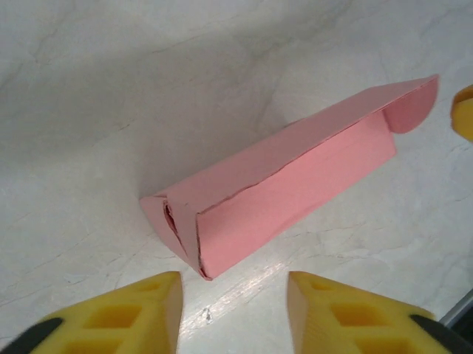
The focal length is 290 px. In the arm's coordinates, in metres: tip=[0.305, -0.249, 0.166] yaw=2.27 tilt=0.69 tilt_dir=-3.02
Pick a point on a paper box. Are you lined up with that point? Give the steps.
Paper box: at (295, 177)
Going straight down, the gripper lands at: (193, 263)
Gap right in the image ≈ 0.055 m
Gap up in the image ≈ 0.042 m
Image right, in the arm's axes = (cos(yaw), sin(yaw)) = (cos(2.27), sin(2.27)) = (-0.644, 0.765)
Image up, in the arm's axes = (-sin(yaw), cos(yaw)) = (-0.765, -0.644)
Move = gap right × image right + gap up × image up = 0.055 × (-0.644, 0.765) + 0.042 × (-0.765, -0.644) = (-0.068, 0.015) m
Target = tip + move = (0.305, -0.249) + (-0.068, 0.015) = (0.237, -0.234) m
Length of the move = √((-0.068)² + 0.015²) = 0.070 m
Lined up (within 0.02 m)? 0.070 ≥ 0.02, so no
